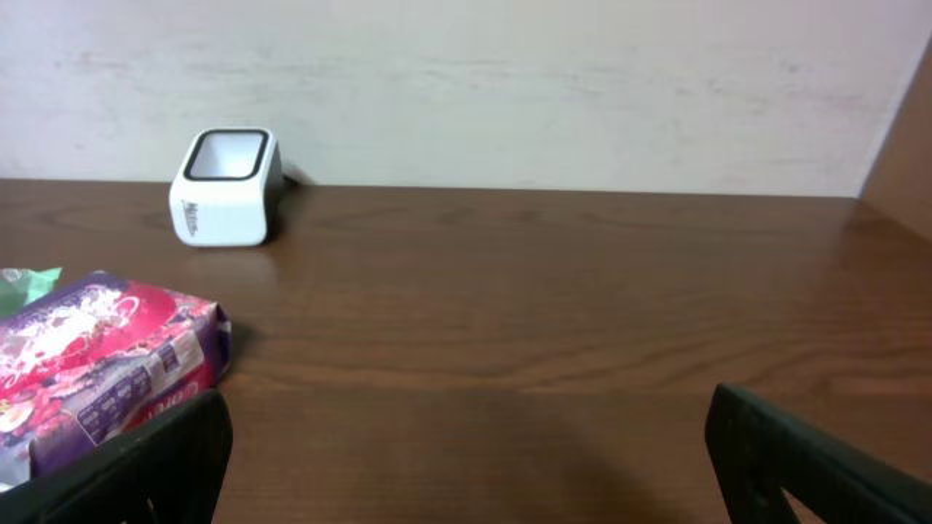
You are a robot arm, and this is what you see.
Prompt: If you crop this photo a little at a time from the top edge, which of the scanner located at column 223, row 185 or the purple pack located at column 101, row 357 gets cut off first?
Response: The scanner.

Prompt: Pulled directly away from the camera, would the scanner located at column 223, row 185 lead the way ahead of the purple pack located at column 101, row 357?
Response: Yes.

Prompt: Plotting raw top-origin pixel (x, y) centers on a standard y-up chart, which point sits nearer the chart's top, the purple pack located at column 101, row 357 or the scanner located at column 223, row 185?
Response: The purple pack.

